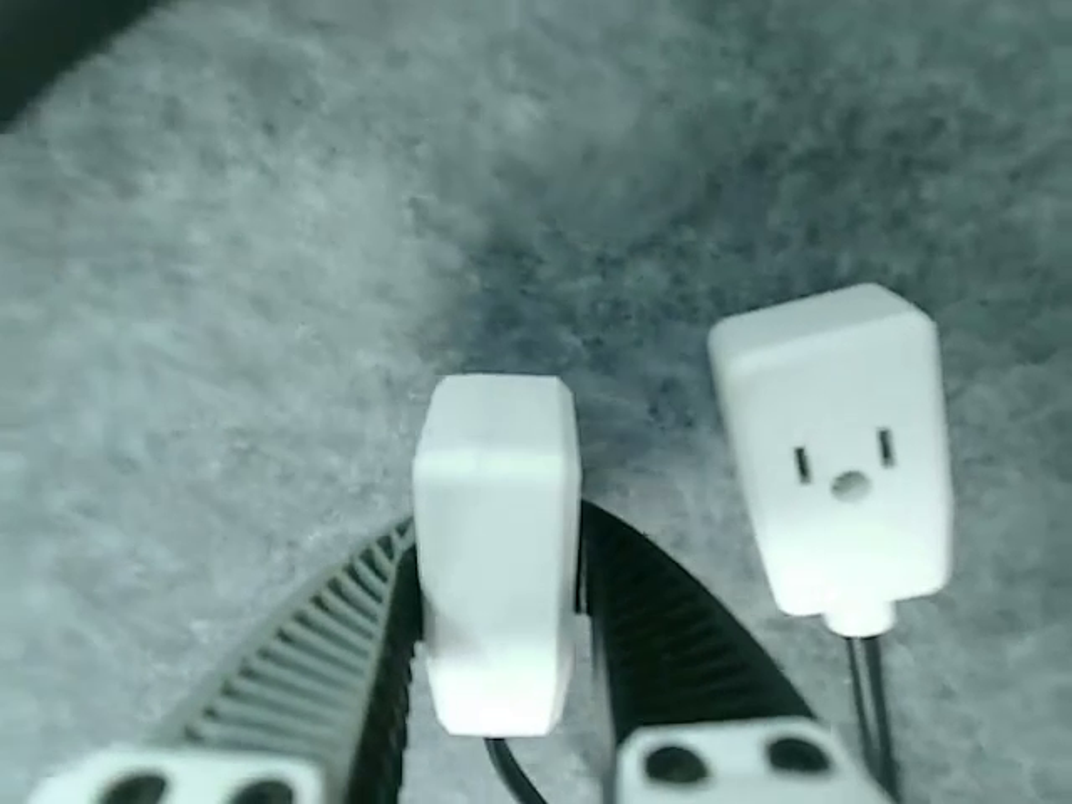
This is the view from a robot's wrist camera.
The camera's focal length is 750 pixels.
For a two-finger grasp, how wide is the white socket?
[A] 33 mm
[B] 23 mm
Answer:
B
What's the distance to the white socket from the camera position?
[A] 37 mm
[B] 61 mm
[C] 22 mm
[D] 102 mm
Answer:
D
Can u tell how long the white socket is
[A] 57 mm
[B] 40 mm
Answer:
A
